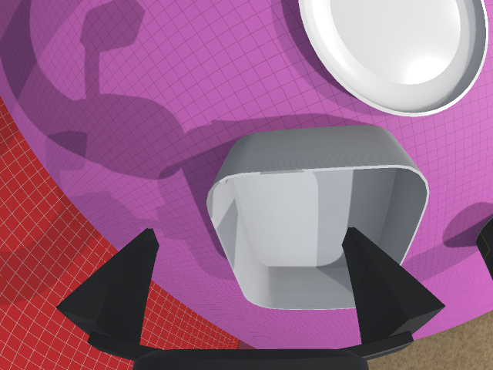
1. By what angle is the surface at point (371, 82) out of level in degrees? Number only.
18
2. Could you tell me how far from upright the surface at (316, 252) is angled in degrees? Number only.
90
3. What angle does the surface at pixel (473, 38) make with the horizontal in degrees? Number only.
26
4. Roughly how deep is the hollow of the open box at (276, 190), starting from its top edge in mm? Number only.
57
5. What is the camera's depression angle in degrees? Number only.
52
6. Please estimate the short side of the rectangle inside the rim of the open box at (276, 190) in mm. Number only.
146
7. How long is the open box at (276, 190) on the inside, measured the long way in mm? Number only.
180
